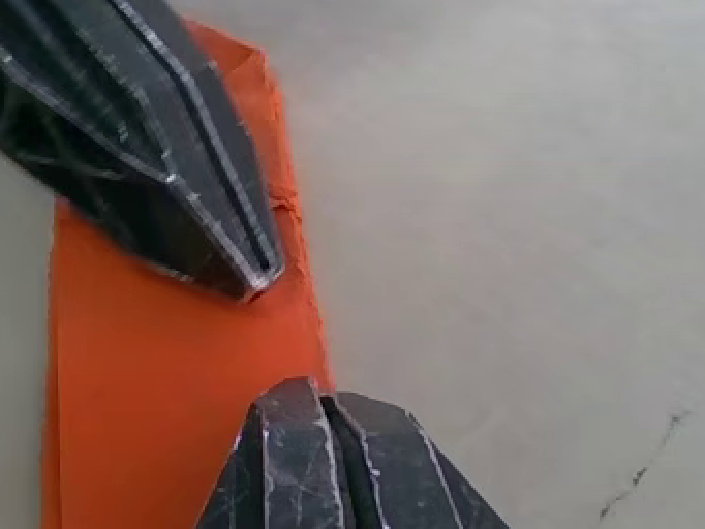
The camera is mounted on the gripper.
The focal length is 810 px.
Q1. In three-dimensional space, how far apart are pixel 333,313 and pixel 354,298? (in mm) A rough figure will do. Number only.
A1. 4

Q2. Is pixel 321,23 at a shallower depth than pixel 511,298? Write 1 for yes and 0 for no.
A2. 0

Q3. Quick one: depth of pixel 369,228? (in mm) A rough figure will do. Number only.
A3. 131

